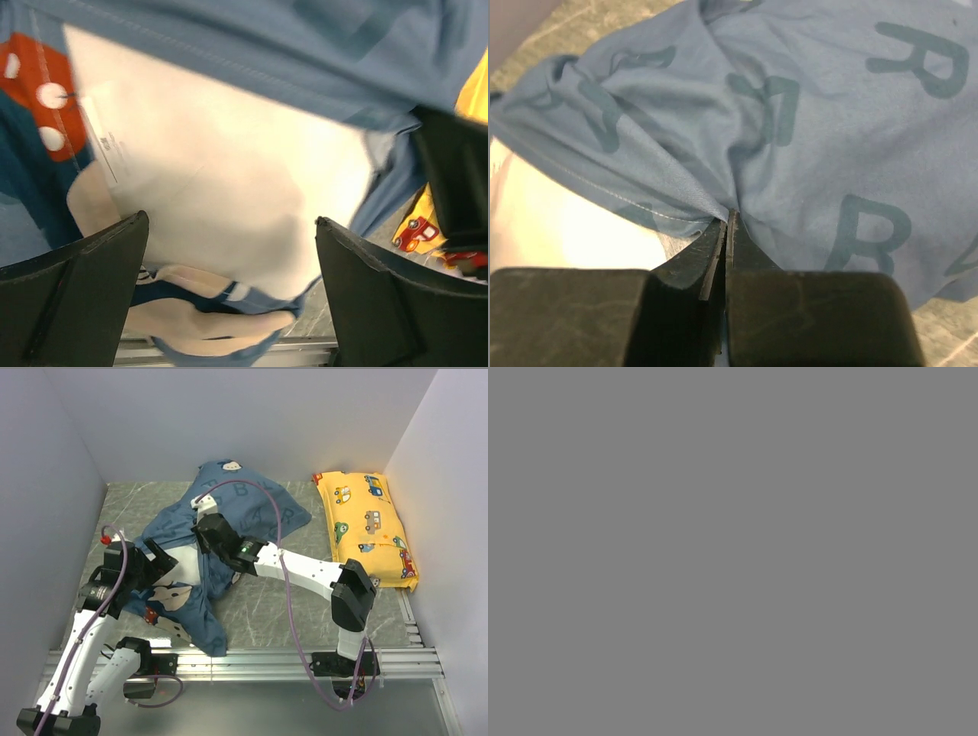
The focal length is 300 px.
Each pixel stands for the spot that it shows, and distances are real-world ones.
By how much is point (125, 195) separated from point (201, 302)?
76 millimetres

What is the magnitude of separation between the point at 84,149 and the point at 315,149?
0.372 feet

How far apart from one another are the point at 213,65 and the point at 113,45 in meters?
0.04

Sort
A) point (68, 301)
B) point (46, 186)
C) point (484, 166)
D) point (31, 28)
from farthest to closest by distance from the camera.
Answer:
point (484, 166) → point (46, 186) → point (31, 28) → point (68, 301)

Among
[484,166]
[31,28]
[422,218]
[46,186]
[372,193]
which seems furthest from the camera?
[422,218]

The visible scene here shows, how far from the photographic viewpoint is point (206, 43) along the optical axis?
12.5 cm

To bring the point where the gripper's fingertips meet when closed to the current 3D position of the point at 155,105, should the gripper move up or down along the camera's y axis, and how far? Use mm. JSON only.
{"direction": "up", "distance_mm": 52}

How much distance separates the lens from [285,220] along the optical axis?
16.9 cm

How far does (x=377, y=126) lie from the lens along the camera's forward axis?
0.17 metres

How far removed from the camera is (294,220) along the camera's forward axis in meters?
0.17

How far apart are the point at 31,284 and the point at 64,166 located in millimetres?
71

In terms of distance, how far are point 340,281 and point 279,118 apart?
0.08 meters

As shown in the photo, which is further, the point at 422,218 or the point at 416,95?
the point at 422,218

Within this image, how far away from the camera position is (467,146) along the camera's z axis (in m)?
0.16

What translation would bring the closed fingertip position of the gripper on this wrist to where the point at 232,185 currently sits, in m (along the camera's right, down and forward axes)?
(0.000, -0.018, 0.002)

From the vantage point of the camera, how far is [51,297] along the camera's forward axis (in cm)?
7.6

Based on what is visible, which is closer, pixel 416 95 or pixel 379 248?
pixel 379 248

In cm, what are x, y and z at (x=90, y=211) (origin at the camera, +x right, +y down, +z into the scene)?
(-6.9, 1.2, 13.3)

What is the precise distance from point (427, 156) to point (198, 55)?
0.481 feet

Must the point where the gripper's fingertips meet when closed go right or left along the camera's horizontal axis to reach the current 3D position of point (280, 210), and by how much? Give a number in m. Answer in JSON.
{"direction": "right", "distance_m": 0.027}

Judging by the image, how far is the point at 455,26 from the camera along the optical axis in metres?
0.17

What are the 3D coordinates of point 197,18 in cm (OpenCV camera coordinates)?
(-1.8, -6.7, 11.9)

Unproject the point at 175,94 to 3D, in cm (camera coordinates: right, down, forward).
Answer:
(-3.0, -4.0, 13.0)

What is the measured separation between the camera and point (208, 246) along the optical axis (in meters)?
0.16

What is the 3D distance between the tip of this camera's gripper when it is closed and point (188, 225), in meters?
0.02

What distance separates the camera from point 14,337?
6.5 cm

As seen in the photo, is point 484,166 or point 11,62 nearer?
point 11,62
